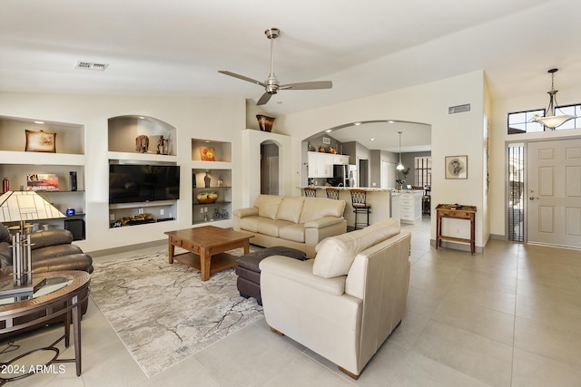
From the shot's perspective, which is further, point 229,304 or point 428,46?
point 428,46

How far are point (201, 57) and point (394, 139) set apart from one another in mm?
7915

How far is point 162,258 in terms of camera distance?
4461 millimetres

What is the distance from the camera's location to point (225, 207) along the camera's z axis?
6.75 m

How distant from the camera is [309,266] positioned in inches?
83.0

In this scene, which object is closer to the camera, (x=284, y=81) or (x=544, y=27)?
(x=544, y=27)

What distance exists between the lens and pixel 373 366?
1916 mm

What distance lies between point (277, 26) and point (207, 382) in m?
3.56

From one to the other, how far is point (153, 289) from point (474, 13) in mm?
4972

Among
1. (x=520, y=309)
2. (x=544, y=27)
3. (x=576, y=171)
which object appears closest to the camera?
(x=520, y=309)

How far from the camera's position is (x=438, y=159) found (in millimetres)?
5109

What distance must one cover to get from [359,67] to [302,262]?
3.96 metres

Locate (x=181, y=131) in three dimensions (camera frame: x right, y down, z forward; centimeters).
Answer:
(-228, -129, 566)

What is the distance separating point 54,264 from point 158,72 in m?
2.97

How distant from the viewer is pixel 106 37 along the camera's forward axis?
2.94 m

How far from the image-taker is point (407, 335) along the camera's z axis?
229 cm

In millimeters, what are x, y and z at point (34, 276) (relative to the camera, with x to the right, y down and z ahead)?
(-1835, 600, 1950)

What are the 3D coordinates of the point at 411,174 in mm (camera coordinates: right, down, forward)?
(5732, -902, 12844)

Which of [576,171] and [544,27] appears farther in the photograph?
[576,171]

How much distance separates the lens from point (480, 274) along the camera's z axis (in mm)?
3734

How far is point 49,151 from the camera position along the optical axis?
14.2ft

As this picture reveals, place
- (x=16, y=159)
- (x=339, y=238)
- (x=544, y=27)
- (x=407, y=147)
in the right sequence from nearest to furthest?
(x=339, y=238) < (x=544, y=27) < (x=16, y=159) < (x=407, y=147)

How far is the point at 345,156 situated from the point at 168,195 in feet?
23.3
